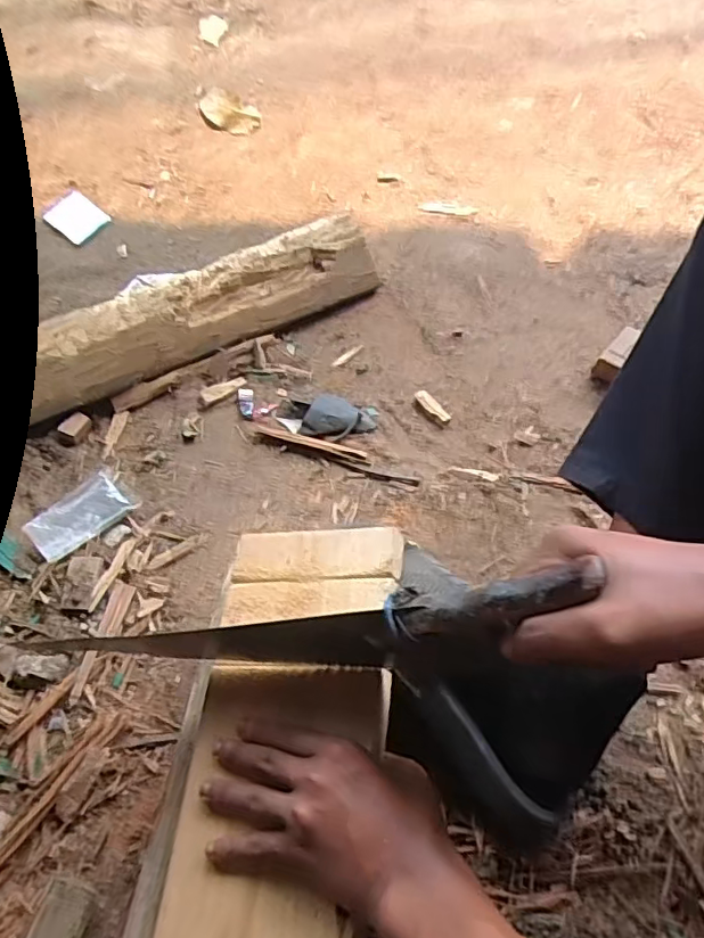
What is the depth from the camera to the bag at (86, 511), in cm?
63.5
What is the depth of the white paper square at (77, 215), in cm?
83.4
